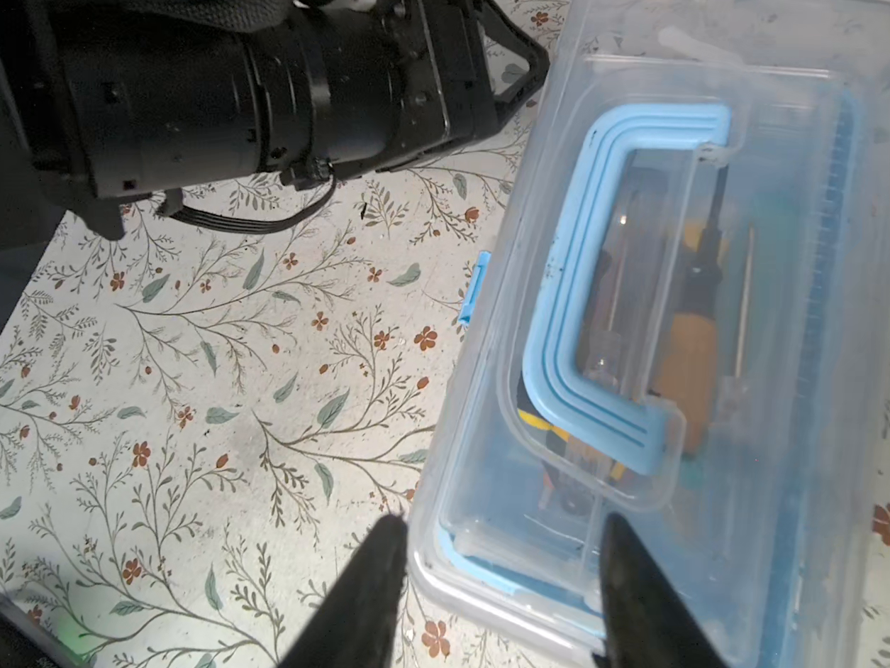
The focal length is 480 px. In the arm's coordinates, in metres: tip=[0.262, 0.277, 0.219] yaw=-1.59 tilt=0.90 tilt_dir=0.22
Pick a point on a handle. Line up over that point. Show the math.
Handle: pixel (549, 310)
Going straight down, the gripper lands at: (602, 502)
Gap right in the image ≈ 0.001 m
Gap up in the image ≈ 0.065 m
Image right, in the arm's axes = (cos(yaw), sin(yaw)) = (cos(-1.59), sin(-1.59)) = (-0.019, -1.000)
Image up, in the arm's axes = (-sin(yaw), cos(yaw)) = (1.000, -0.019)
Move = gap right × image right + gap up × image up = 0.001 × (-0.019, -1.000) + 0.065 × (1.000, -0.019) = (0.065, -0.002) m
Goal = tip + move = (0.262, 0.277) + (0.065, -0.002) = (0.327, 0.275) m
Length of the move = √(0.065² + (-0.002)²) = 0.065 m
Lined up already (within 0.02 m)? 0.065 ≥ 0.02, so no
